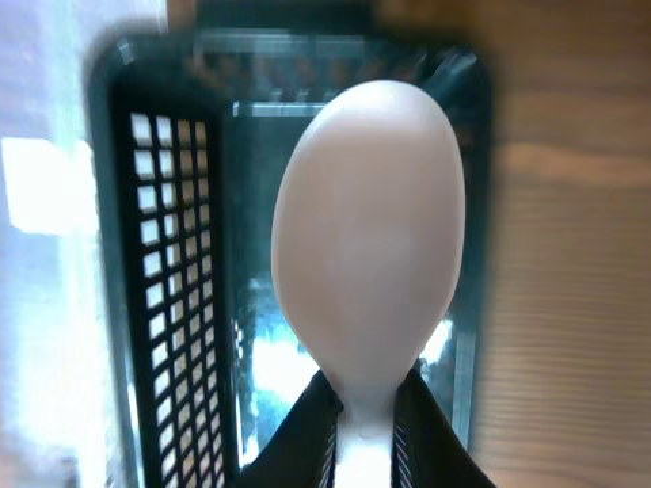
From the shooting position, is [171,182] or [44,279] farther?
[44,279]

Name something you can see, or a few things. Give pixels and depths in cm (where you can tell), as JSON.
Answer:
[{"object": "spoon bowl", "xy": [366, 232]}, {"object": "black container", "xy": [164, 271], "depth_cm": 17.7}]

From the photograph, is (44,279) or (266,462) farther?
(44,279)

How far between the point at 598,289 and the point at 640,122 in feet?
0.285

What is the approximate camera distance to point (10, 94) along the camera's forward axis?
23.5 cm

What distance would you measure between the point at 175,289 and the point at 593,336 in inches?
8.40

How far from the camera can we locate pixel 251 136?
0.220m

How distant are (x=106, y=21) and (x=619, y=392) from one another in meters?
0.332

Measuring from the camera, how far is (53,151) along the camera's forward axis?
0.238 meters

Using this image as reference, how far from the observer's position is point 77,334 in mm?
259

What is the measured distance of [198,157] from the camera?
0.201 metres

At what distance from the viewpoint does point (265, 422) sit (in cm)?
25.2

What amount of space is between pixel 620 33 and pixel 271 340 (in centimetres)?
23.2

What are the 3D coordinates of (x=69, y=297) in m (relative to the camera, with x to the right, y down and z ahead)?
(-0.140, 0.030, 0.255)

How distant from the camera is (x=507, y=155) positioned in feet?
0.701

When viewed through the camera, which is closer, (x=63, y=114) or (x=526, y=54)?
(x=526, y=54)

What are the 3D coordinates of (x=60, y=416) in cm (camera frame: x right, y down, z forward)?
(-15.5, 10.2, 27.1)

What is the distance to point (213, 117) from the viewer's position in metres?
0.212
